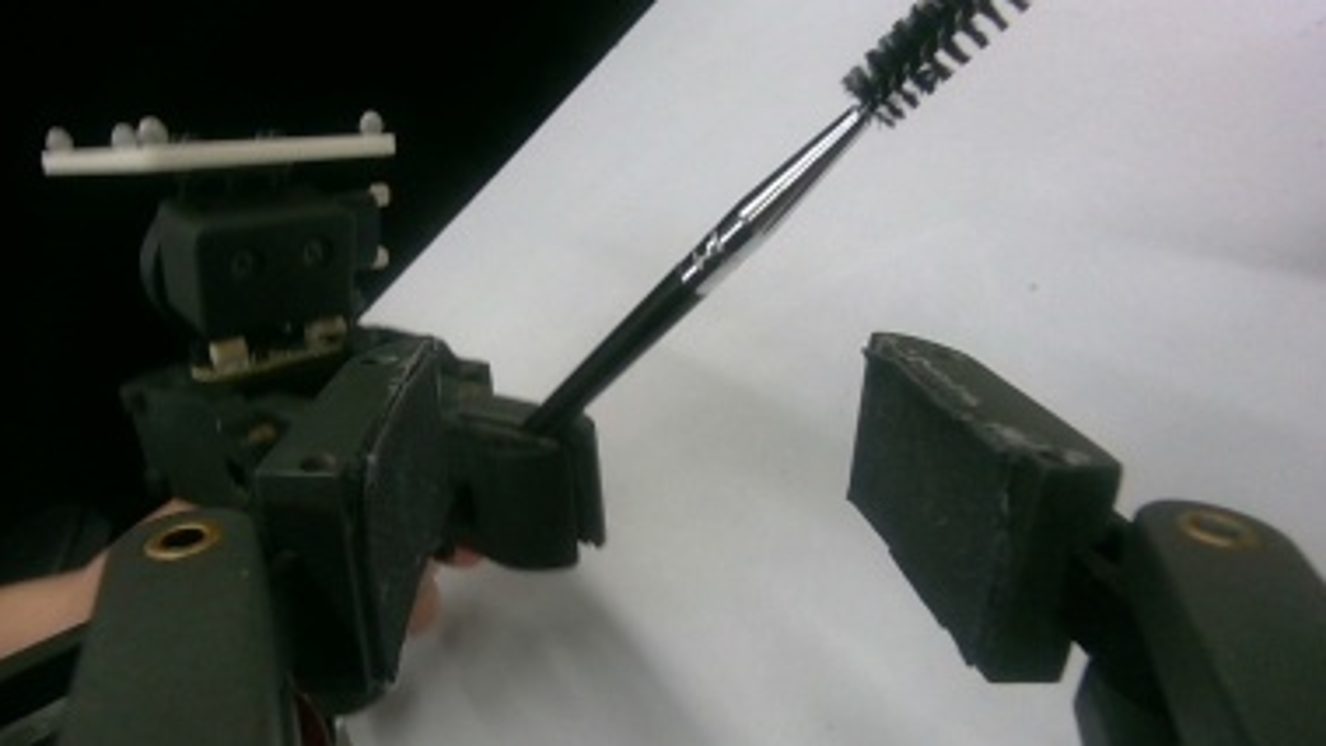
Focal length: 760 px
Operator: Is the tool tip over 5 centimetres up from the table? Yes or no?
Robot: yes
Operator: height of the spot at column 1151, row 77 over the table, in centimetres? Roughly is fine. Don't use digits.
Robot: zero centimetres
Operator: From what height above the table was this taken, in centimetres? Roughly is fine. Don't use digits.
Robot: nineteen centimetres
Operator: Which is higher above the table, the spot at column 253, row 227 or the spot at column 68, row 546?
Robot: the spot at column 253, row 227
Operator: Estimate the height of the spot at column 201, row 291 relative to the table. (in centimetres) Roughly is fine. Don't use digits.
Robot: fifteen centimetres
